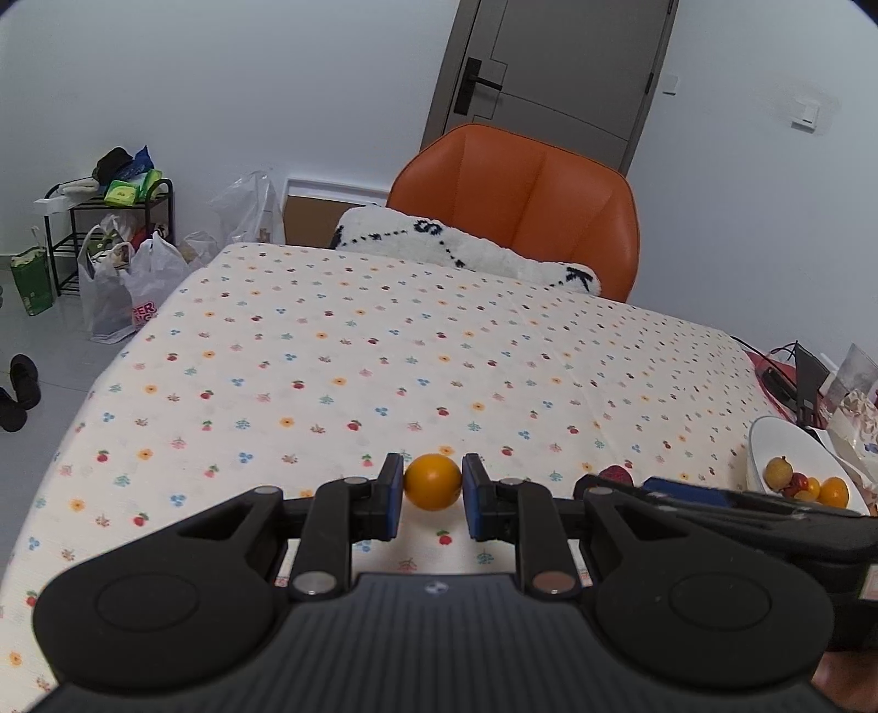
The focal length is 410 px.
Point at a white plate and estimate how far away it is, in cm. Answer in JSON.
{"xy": [772, 436], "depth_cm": 26.5}
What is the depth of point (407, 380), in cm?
26.4
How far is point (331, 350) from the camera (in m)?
0.27
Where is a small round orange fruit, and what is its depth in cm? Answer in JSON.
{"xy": [431, 481], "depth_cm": 14.3}
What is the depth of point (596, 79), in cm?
125.8
